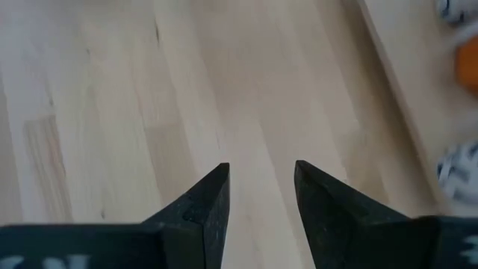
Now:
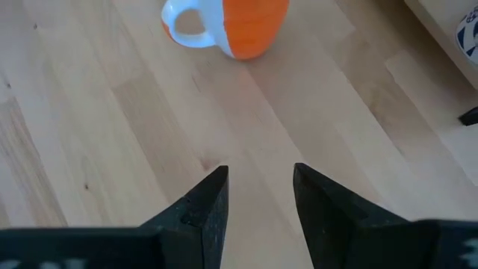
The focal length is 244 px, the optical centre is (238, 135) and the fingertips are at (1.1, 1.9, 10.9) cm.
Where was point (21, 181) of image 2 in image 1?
[46, 201]
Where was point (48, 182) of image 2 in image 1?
[68, 204]
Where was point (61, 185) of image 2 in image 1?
[80, 209]
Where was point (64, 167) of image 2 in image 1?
[86, 193]
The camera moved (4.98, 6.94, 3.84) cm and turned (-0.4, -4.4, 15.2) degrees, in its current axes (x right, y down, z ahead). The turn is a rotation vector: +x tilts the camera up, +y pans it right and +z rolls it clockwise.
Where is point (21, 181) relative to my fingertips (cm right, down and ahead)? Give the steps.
In image 1: (46, 201)
Lens distortion: small
Without the rotation = (46, 201) rotated by (0.4, 4.4, -15.2) degrees = (97, 239)
Disparity in x = 97 − 21 = 76 px
Pixels from centre = 97 − 238 = -141 px
Depth = (focal length × move right − pixels from centre × move ahead) / disparity = (244 × 4.98 − (-141) × 3.84) / 76 = (1215.12 − (-541.44)) / 76 = 1756.56 / 76 = 23.1 cm
Right of the camera ≈ -20.9 cm
Down from the camera ≈ 4.5 cm
Offset = (right, down, depth) − fingertips = (-20.9, 4.5, 23.1) − (1.1, 1.9, 10.9) = (-22.0, 2.6, 12.2) cm
Between the fingers? no
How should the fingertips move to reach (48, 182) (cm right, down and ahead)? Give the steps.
In image 1: (68, 204)
Lens distortion: small
Without the rotation = (68, 204) rotated by (0.4, 4.4, -15.2) degrees = (117, 237)
Disparity in x = 117 − 48 = 69 px
Pixels from centre = 117 − 238 = -121 px
Depth = (focal length × move right − pixels from centre × move ahead) / disparity = (244 × 4.98 − (-121) × 3.84) / 69 = (1215.12 − (-464.64)) / 69 = 1679.76 / 69 = 24.3 cm
Right of the camera ≈ -19.3 cm
Down from the camera ≈ 4.8 cm
Offset = (right, down, depth) − fingertips = (-19.3, 4.8, 24.3) − (1.1, 1.9, 10.9) = (-20.4, 2.9, 13.4) cm
Between the fingers? no
